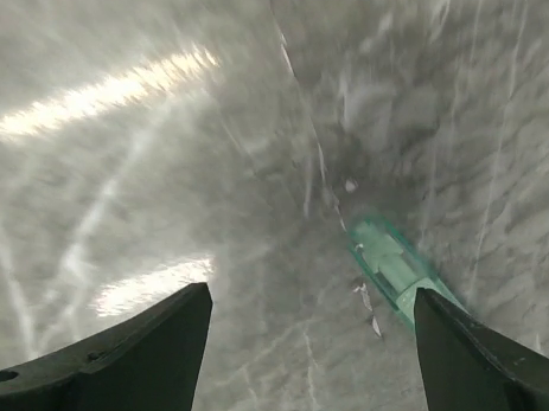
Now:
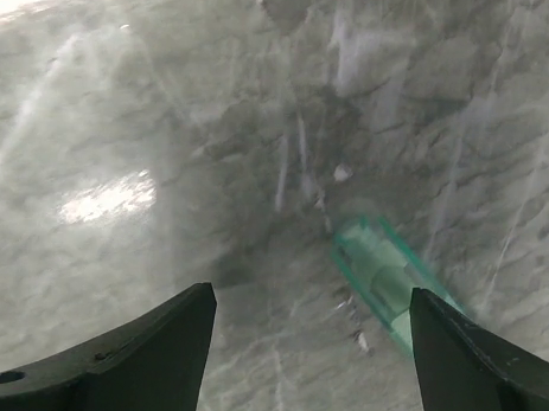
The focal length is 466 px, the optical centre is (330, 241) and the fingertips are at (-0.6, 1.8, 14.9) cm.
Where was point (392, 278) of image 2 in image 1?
[394, 264]
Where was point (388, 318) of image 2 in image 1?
[394, 298]
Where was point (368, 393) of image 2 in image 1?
[384, 377]
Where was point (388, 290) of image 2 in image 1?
[392, 274]
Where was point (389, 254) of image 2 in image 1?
[391, 245]
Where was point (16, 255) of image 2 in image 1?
[116, 256]
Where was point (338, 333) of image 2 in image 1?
[356, 318]
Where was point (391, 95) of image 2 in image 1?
[382, 128]
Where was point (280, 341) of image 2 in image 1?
[310, 327]
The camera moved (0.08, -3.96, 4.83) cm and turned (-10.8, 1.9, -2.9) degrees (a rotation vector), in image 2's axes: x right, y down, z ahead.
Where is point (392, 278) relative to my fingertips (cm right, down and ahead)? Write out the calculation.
Match in image 1: (394, 264)
Lens distortion: small
Corrected for the turn = (394, 264) rotated by (10.8, -1.9, 2.9) degrees = (380, 179)
Disparity in y = 179 − 278 = -99 px
Pixels from centre = 179 − 241 = -62 px
Depth = (focal length × move down − pixels from centre × move ahead) / disparity = (466 × (-3.96) − (-62) × 4.83) / (-99) = (-1845.36 − (-299.46)) / (-99) = -1545.9 / (-99) = 15.6 cm
Right of the camera = (x − centre x) × depth / focal length = (392 − 330) × 15.6 / 466 = 2.1 cm
Down from the camera = (y − centre y) × depth / focal length = (278 − 241) × 15.6 / 466 = 1.2 cm
From the fingertips = (right, down, depth) − fingertips = (2.1, 1.2, 15.6) − (-0.6, 1.8, 14.9) = (2.7, -0.6, 0.7) cm
If I closed now, would that point be between the fingertips? maybe
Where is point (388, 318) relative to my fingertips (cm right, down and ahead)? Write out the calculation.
Match in image 1: (394, 298)
Lens distortion: small
Corrected for the turn = (394, 298) rotated by (10.8, -1.9, 2.9) degrees = (377, 213)
Disparity in y = 213 − 318 = -105 px
Pixels from centre = 213 − 241 = -28 px
Depth = (focal length × move down − pixels from centre × move ahead) / disparity = (466 × (-3.96) − (-28) × 4.83) / (-105) = (-1845.36 − (-135.24)) / (-105) = -1710.12 / (-105) = 16.3 cm
Right of the camera = (x − centre x) × depth / focal length = (388 − 330) × 16.3 / 466 = 2.0 cm
Down from the camera = (y − centre y) × depth / focal length = (318 − 241) × 16.3 / 466 = 2.7 cm
From the fingertips = (right, down, depth) − fingertips = (2.0, 2.7, 16.3) − (-0.6, 1.8, 14.9) = (2.6, 0.9, 1.4) cm
If I closed now, would that point be between the fingertips? maybe
